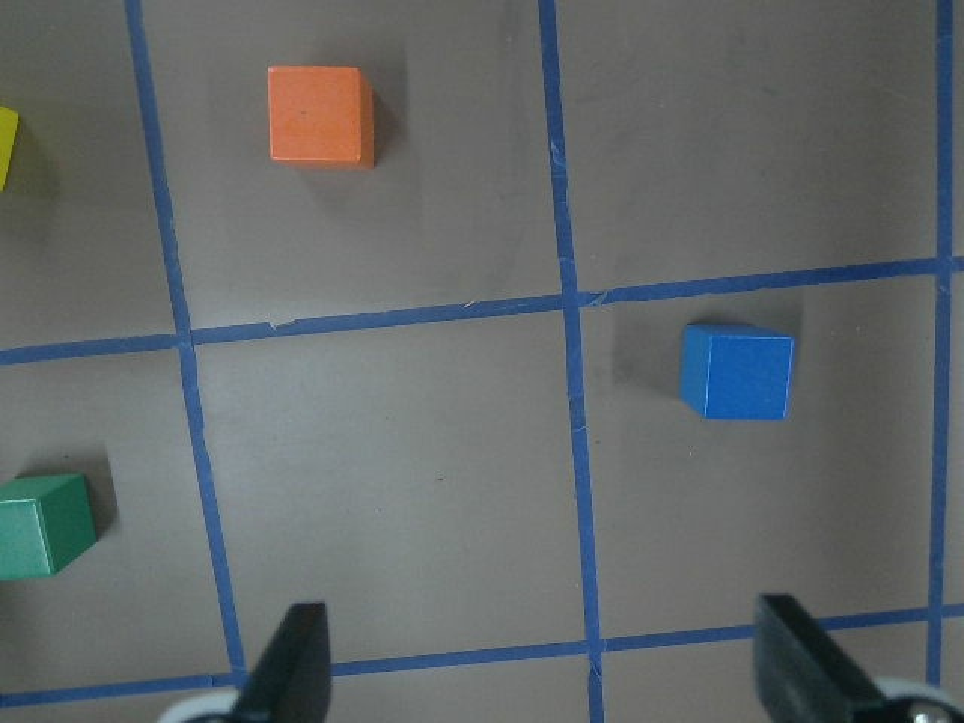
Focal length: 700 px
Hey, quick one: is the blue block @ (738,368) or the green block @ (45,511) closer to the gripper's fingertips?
blue block

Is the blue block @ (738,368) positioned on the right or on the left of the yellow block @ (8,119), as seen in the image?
right

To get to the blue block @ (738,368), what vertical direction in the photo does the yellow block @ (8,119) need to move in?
down

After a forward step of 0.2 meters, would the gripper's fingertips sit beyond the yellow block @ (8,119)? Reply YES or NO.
NO

